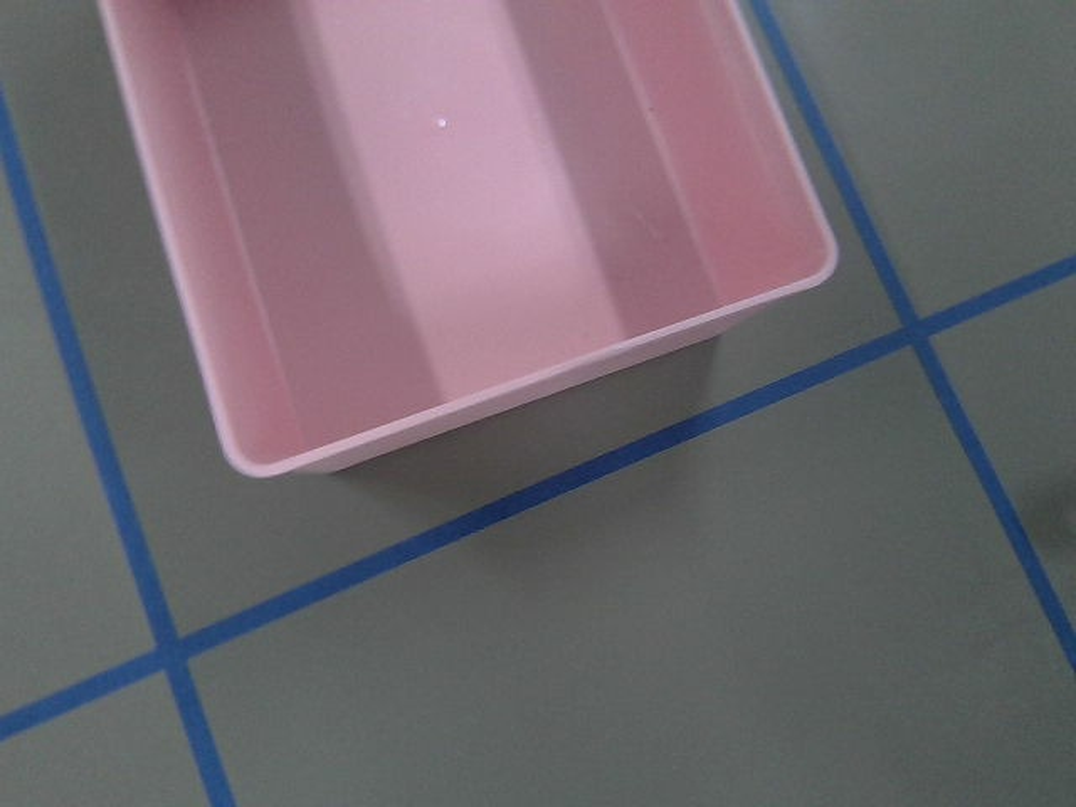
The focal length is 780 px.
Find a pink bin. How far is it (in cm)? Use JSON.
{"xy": [443, 210], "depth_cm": 39.3}
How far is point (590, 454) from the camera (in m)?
0.382
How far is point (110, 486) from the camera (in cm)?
35.9
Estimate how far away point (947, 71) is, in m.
0.441
